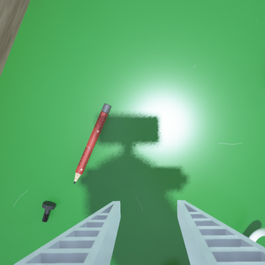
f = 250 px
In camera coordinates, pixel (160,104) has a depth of 14.7 inches.
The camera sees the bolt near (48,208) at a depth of 14.7 inches.
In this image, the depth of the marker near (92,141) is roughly 14.6 inches.
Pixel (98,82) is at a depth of 15.0 inches.
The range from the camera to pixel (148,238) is 15.0 inches.
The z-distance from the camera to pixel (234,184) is 14.5 inches.
